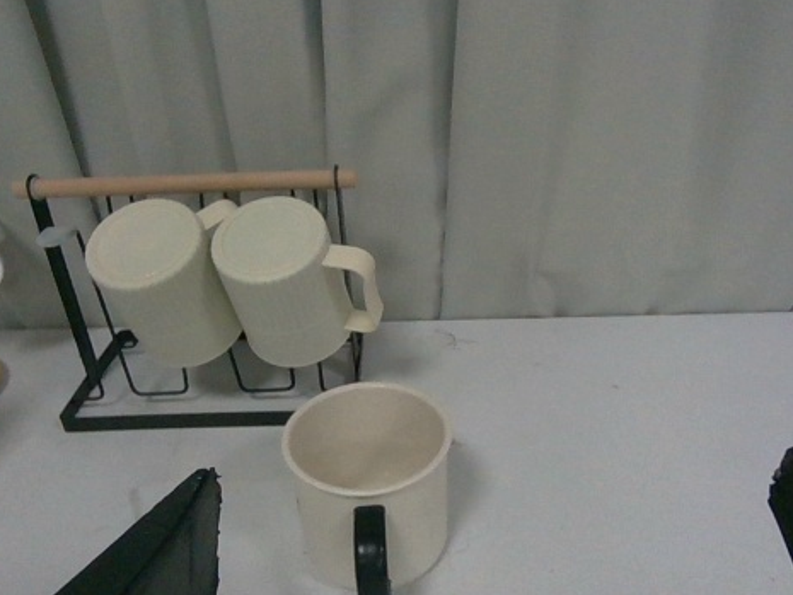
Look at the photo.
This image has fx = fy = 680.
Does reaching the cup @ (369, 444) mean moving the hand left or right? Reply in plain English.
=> The cup @ (369, 444) lies to the gripper's left.
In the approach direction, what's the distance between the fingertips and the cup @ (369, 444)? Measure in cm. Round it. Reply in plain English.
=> Looking down the gripper's axis, the fingertips are behind the cup @ (369, 444) by 26 centimetres.
